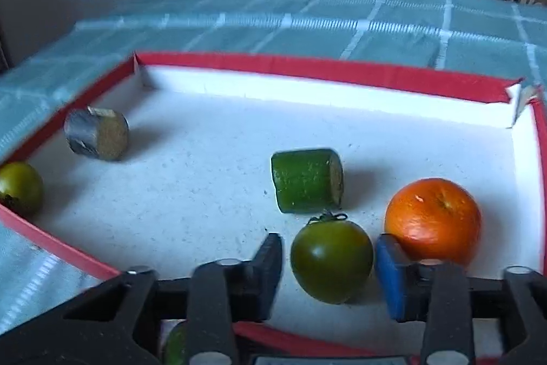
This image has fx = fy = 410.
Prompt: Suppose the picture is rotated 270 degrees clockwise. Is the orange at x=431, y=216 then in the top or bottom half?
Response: top

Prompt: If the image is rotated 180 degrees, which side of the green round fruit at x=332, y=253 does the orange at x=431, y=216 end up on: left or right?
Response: left

